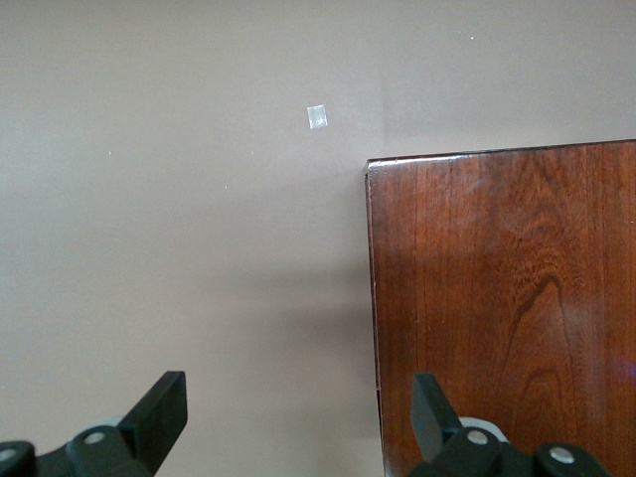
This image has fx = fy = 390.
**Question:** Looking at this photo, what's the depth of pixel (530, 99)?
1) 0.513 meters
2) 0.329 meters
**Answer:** 1

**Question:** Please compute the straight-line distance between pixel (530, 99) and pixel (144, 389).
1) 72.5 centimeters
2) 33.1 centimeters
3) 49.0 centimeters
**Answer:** 1

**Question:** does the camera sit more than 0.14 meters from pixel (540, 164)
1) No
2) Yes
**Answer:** 2

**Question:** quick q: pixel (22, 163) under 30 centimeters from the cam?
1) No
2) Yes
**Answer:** 1

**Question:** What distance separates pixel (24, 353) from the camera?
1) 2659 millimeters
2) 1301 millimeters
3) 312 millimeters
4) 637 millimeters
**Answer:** 4

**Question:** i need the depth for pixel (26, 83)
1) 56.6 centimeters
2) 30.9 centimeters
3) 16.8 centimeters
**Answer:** 1

